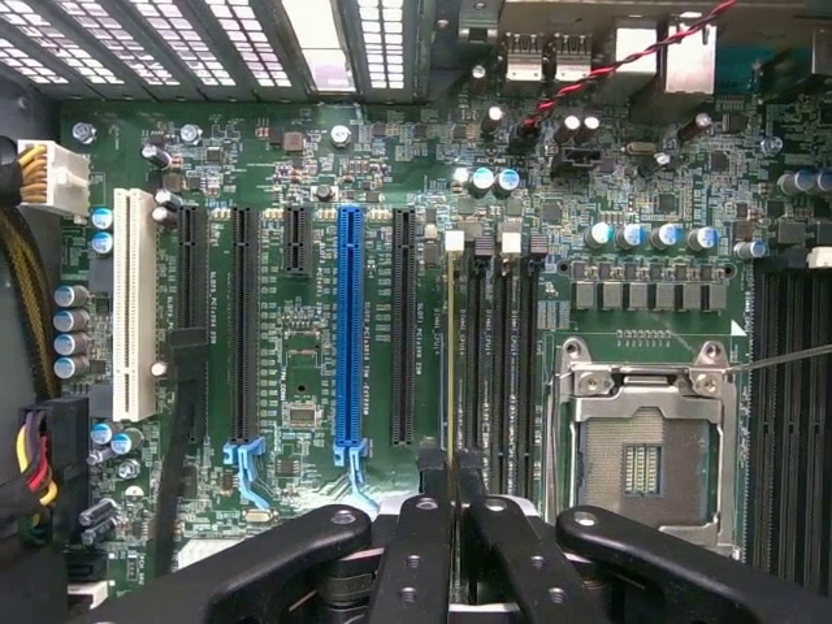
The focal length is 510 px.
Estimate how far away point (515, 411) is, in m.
0.203
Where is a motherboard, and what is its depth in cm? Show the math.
Pixel: (403, 282)
Edge pixels: (67, 349), (751, 331)
Apparent size = sqrt((751 - 67)**2 + (349 - 331)**2) = 684 px
True size ~ 26.9 cm
Depth = focal length * true size / apparent size = 510 * 26.9 / 684 = 20.1 cm
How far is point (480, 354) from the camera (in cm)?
20.2
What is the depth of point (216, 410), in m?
0.204
